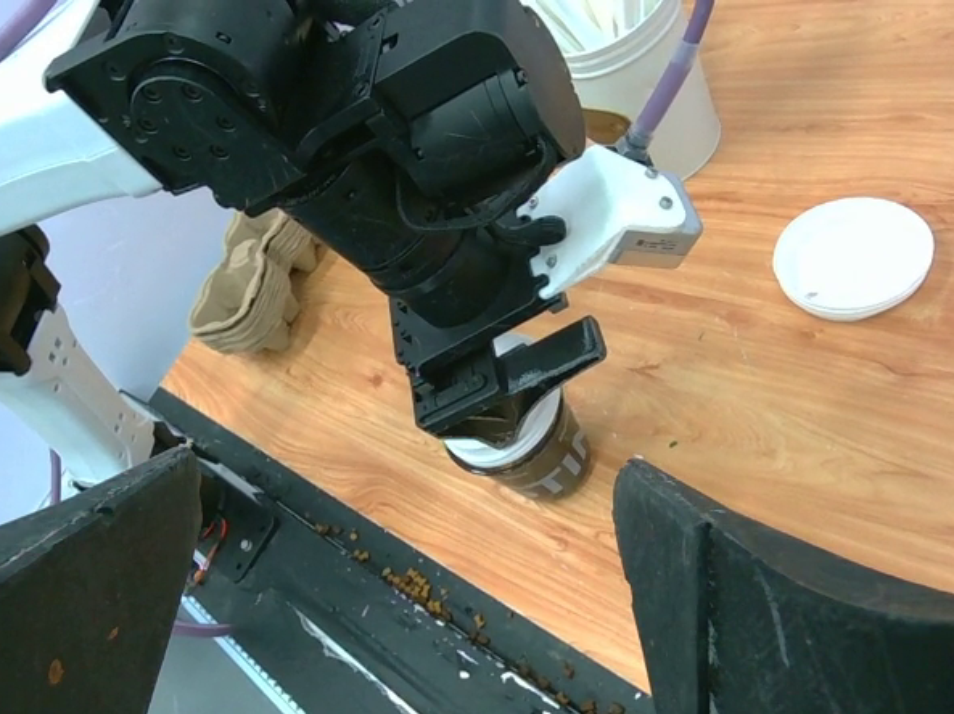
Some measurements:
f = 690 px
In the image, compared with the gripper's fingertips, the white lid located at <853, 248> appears higher.
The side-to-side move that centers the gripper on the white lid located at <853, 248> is 28.6 cm to the right.
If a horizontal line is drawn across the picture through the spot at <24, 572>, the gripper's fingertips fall above it.
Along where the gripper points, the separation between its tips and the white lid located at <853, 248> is 28.1 cm.
